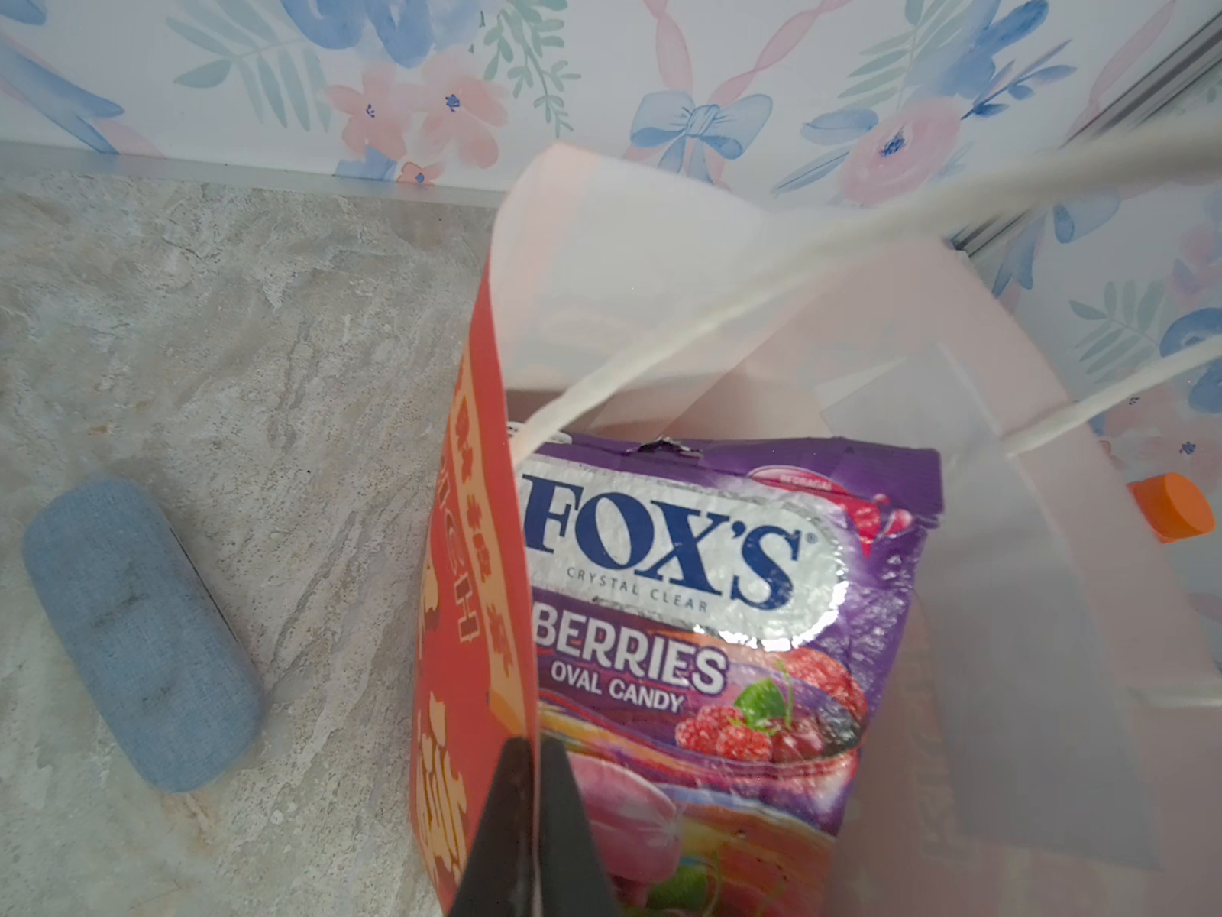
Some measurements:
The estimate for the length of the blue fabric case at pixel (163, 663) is 0.157 meters.
